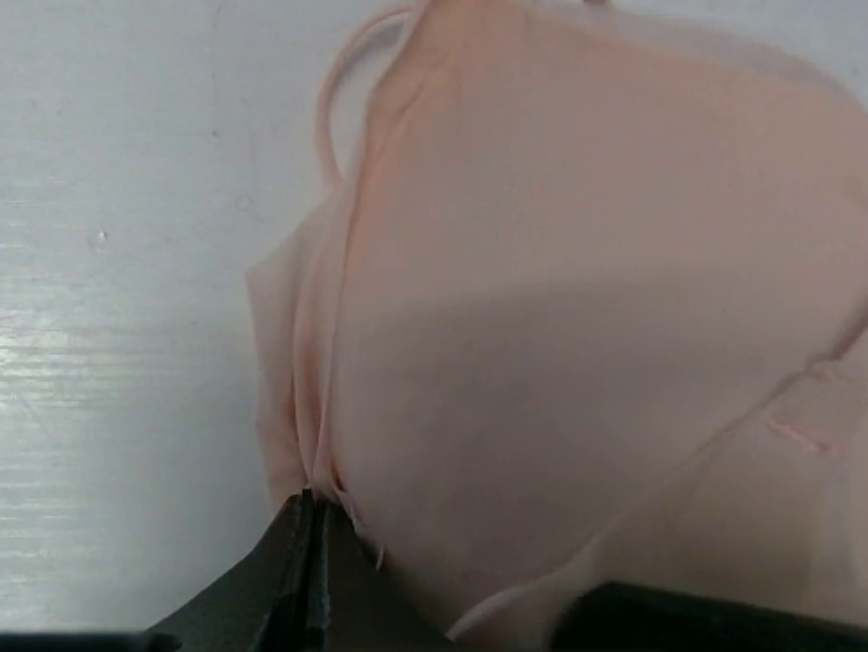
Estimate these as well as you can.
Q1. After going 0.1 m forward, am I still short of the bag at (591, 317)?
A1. No.

